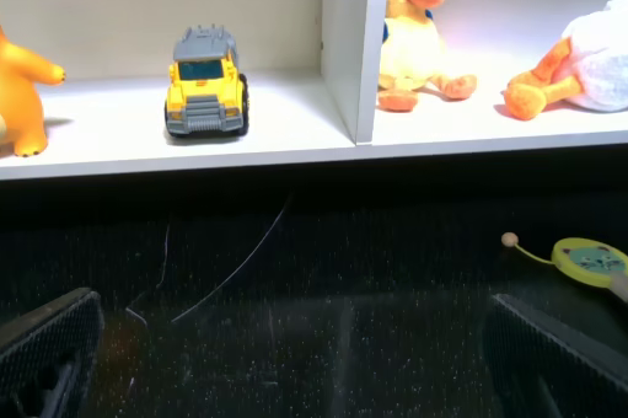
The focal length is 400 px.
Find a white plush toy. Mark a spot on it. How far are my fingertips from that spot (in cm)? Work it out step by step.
Where the fingertips would meet: at (267, 345), depth ~ 9.6 cm
White plush toy: at (601, 71), depth ~ 29.8 cm
Ahead = object depth - fingertip depth = 29.8 - 9.6 = 20.2 cm
Right of the fingertips ~ 25.3 cm
Down from the fingertips ~ -13.1 cm
Distance = sqrt(ahead**2 + right**2 + down**2) = sqrt(20.2**2 + 25.3**2 + (-13.1)**2) = 34.9 cm
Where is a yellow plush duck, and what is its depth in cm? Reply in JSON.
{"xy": [413, 67], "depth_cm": 35.9}
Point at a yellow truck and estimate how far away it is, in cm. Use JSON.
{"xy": [208, 87], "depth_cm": 28.6}
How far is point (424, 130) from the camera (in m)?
0.314
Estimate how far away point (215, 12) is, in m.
0.420
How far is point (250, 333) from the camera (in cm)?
27.6
